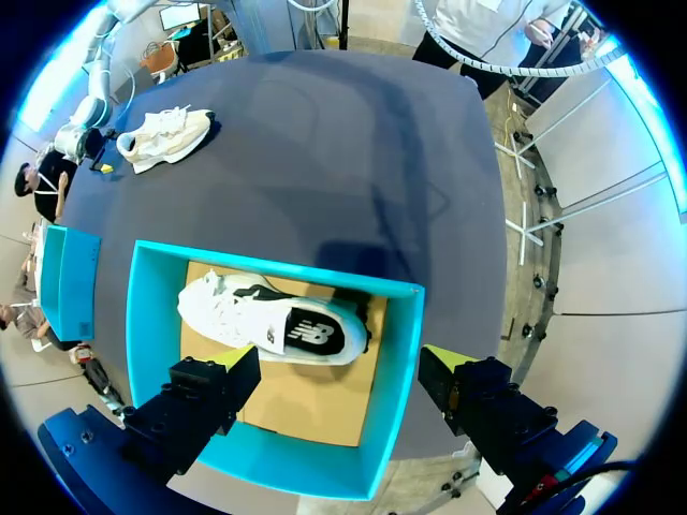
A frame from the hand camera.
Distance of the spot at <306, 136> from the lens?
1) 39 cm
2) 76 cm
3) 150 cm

1

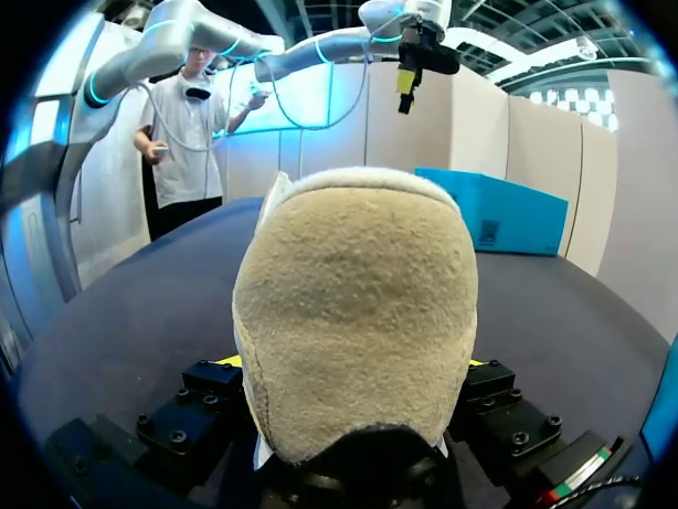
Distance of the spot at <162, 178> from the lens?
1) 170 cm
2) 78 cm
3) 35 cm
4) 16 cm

2

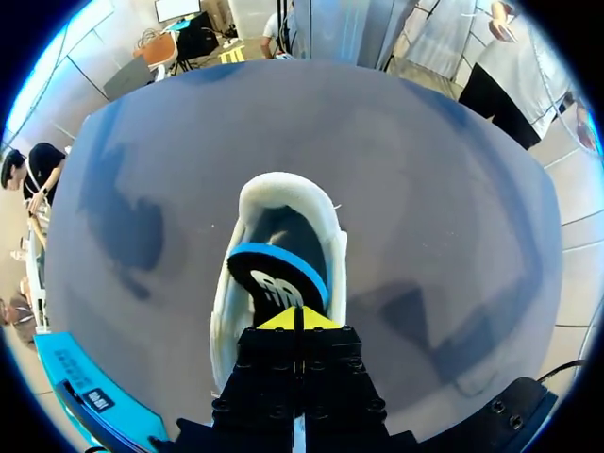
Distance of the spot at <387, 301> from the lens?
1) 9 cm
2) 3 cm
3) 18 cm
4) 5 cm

3

